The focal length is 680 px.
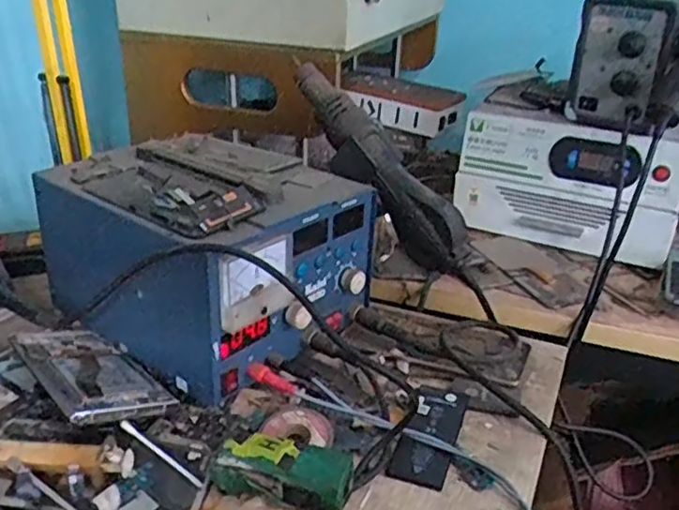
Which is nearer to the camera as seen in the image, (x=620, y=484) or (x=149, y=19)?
(x=149, y=19)

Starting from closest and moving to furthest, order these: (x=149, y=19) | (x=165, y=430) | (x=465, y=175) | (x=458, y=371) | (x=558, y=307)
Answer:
(x=165, y=430)
(x=458, y=371)
(x=558, y=307)
(x=149, y=19)
(x=465, y=175)

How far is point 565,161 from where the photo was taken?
77.6cm

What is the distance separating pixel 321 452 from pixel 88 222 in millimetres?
256

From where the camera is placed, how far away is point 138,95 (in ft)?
2.630

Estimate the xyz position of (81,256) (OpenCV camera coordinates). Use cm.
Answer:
(-21.2, 0.1, 55.7)

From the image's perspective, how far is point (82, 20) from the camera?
82.1cm

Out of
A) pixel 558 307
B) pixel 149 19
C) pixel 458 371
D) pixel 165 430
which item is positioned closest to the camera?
pixel 165 430

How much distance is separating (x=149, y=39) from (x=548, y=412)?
57.4 centimetres

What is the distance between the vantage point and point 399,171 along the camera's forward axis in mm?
590

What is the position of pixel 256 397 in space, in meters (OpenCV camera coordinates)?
(-0.064, 0.110, 0.522)

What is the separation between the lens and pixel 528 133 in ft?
2.607

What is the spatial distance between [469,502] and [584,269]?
405 millimetres

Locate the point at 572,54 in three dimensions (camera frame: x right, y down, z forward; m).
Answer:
(0.283, -0.243, 0.822)

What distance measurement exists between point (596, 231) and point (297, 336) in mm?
404

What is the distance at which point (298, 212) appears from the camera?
51.9cm

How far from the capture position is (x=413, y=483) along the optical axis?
0.449 meters

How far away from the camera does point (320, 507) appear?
0.408 m

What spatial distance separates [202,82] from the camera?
2.525 ft

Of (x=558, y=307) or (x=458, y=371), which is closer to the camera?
(x=458, y=371)

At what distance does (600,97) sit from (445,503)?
19.92 inches

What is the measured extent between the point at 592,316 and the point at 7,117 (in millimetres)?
694
